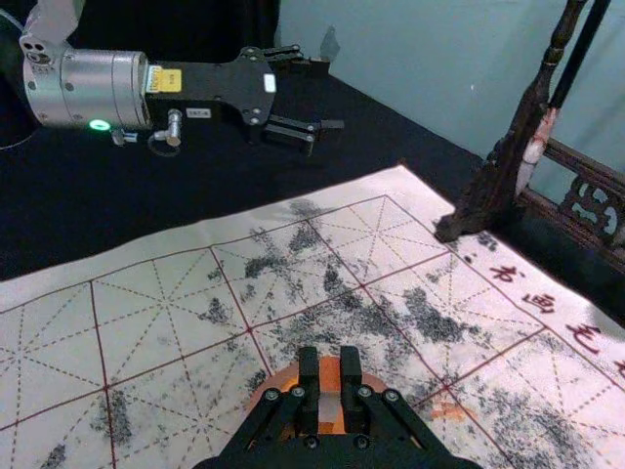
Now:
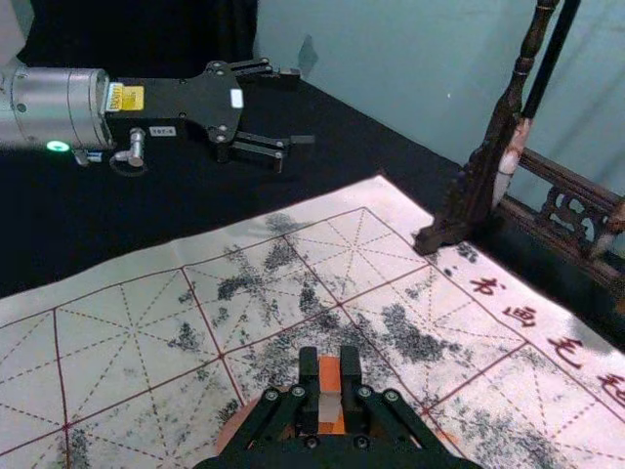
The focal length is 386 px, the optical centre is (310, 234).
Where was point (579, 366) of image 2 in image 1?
[597, 352]
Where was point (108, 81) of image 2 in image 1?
[148, 64]
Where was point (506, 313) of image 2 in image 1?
[525, 299]
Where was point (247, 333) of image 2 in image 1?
[273, 309]
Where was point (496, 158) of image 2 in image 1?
[521, 148]
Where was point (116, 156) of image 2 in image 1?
[155, 136]
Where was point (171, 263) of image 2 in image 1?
[200, 242]
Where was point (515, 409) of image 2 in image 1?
[532, 389]
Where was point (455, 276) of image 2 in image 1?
[475, 263]
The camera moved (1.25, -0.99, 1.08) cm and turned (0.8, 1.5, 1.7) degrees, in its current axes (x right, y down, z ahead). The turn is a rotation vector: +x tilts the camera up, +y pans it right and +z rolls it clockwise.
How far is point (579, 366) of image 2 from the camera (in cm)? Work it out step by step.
Match in image 1: (597, 352)
Lens distortion: small
Without the rotation = (597, 352) rotated by (-0.8, -1.5, -1.7) degrees = (586, 347)
Disparity in y = 347 - 366 = -19 px
Pixels from centre = 347 - 234 = 113 px
Depth = (focal length * move down - pixels from centre * move ahead) / disparity = (386 * (-0.99) - 113 * 1.08) / (-19) = (-382.14 - 122.04) / (-19) = -504.18 / (-19) = 26.5 cm
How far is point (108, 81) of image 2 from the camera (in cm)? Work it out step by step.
Match in image 1: (148, 64)
Lens distortion: small
Without the rotation = (148, 64) rotated by (-0.8, -1.5, -1.7) degrees = (132, 74)
Disparity in x = 132 - 108 = 24 px
Pixels from centre = 132 - 310 = -178 px
Depth = (focal length * move right - pixels from centre * move ahead) / disparity = (386 * 1.25 - (-178) * 1.08) / 24 = (482.5 - (-192.24)) / 24 = 674.74 / 24 = 28.1 cm
